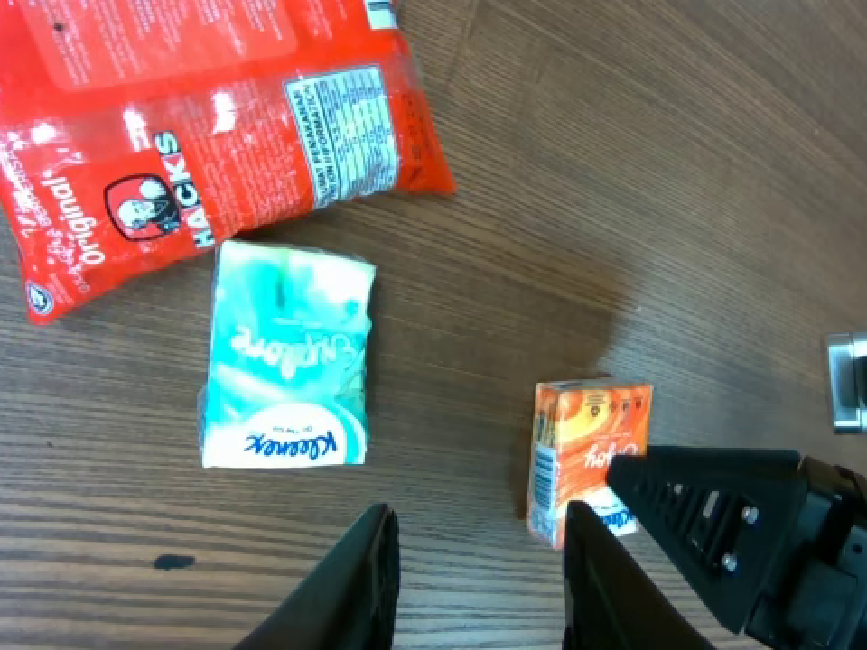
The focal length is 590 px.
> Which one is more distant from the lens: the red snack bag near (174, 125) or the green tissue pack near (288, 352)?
The farther one is the green tissue pack.
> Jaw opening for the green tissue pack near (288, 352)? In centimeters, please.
My estimate is 5.0 centimeters.
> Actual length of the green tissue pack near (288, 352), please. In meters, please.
Looks like 0.072 meters.
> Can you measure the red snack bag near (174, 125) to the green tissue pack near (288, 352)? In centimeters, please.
I get 7.3 centimeters.
